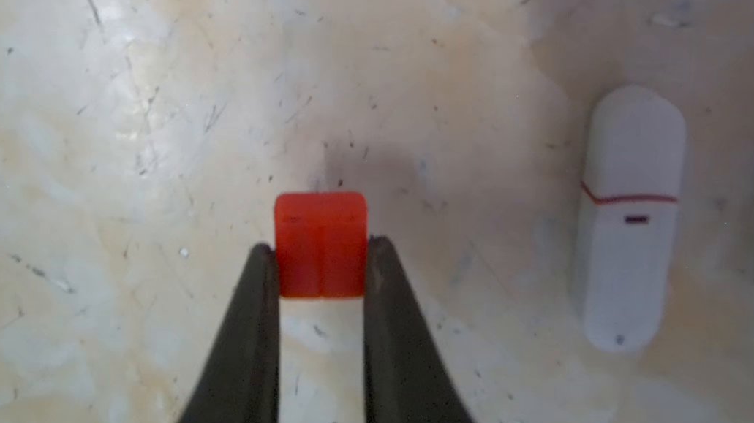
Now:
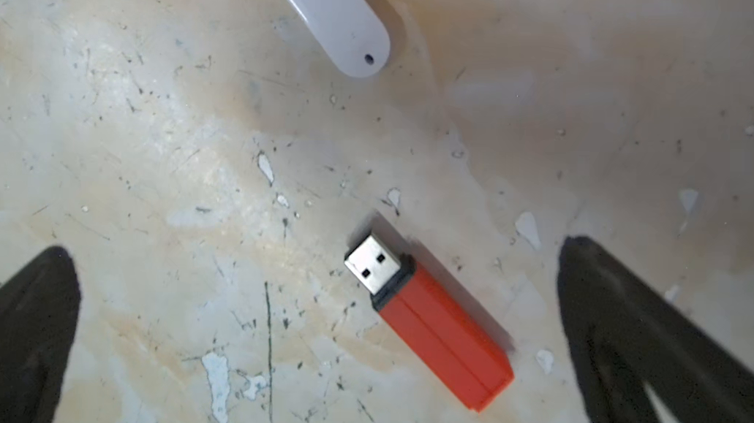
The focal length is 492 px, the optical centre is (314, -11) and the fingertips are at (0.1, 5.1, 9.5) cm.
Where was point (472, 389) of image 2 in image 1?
out of view
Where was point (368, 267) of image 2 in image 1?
out of view
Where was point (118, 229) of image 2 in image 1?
[209, 294]
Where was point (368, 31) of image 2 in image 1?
[643, 317]
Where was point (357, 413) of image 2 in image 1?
out of view
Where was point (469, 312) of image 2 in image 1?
out of view
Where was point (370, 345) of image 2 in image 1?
out of view
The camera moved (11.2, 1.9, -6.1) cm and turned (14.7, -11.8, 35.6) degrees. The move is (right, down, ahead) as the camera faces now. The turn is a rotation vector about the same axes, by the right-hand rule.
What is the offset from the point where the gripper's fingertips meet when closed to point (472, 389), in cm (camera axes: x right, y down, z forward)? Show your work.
In image 1: out of view, so can't triangulate
Estimated depth: about 13.7 cm
Right of the camera: about 4.4 cm
Down from the camera: about 10.4 cm
From the fingertips = (right, down, depth) - fingertips = (4.4, 10.4, 13.7) - (0.1, 5.1, 9.5) = (4.3, 5.3, 4.2) cm
Between the fingers? no
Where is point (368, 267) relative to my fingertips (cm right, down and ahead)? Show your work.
In image 1: out of view, so can't triangulate
Estimated depth: about 14.1 cm
Right of the camera: about 1.5 cm
Down from the camera: about 7.5 cm
From the fingertips = (right, down, depth) - fingertips = (1.5, 7.5, 14.1) - (0.1, 5.1, 9.5) = (1.4, 2.4, 4.6) cm
Between the fingers? no
